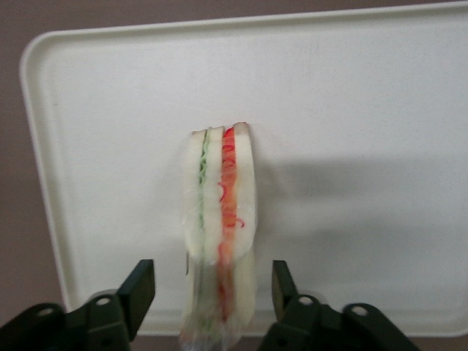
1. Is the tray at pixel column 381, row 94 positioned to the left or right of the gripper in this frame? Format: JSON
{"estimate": "right"}
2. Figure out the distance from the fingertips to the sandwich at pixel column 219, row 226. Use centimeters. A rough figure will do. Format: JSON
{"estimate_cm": 3}
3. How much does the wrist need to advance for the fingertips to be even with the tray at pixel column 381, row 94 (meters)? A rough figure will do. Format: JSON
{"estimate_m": 0.07}
